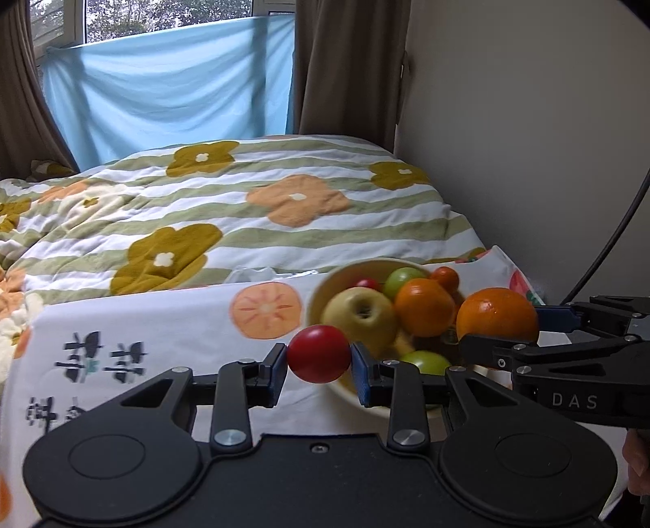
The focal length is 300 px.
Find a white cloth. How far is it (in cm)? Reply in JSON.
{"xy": [163, 325], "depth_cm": 30.5}
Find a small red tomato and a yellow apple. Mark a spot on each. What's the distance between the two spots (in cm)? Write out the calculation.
Small red tomato: at (319, 354), depth ≈ 13.9 cm
Yellow apple: at (362, 314), depth ≈ 26.2 cm
Gap in the image plane ≈ 3.7 cm
Depth gap = 26.2 - 13.9 = 12.3 cm
Total distance = sqrt(gap in the image plane^2 + depth gap^2) = sqrt(3.7^2 + 12.3^2) = 12.8 cm
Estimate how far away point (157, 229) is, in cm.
71.7
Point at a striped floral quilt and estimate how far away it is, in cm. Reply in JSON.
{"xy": [244, 211], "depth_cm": 77.5}
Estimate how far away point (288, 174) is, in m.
0.941
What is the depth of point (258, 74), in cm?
119.2
